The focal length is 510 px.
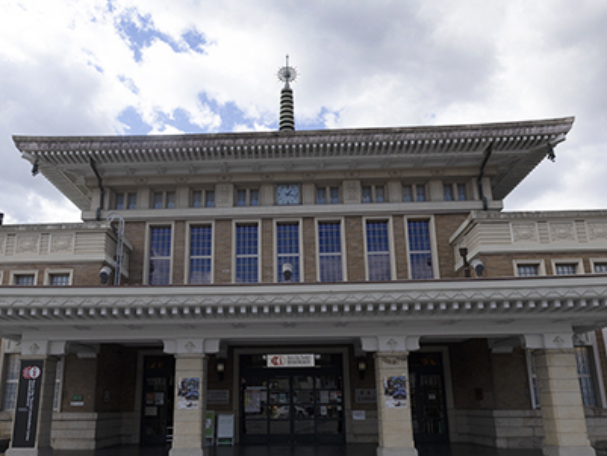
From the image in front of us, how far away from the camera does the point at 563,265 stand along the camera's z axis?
19.0 metres

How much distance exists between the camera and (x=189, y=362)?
1489cm

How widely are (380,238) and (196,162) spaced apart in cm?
809

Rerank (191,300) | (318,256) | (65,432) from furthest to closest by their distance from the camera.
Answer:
(318,256)
(65,432)
(191,300)

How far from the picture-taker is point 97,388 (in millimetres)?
17602

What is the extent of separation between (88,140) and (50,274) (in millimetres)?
5482

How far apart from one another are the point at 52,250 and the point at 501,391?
55.4ft

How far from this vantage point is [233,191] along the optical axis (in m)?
21.2

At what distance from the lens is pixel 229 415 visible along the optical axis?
18642 mm

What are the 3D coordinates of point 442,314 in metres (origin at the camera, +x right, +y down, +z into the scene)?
(3.92, 2.45, 14.80)

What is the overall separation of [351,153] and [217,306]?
9270 mm

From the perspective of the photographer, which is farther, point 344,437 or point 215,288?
point 344,437

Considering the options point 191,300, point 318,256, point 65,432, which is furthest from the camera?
point 318,256

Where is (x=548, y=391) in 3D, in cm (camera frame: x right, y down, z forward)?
(706, 474, 1529)

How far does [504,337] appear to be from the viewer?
16.8 m

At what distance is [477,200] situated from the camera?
21.2 meters

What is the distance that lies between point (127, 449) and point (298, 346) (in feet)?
23.9

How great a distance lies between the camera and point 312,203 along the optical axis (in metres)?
21.1

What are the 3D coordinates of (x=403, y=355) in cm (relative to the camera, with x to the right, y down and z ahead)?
(291, 375, 1525)

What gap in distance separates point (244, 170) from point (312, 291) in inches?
328

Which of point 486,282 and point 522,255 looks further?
point 522,255

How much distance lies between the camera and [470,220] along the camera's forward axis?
63.1 ft
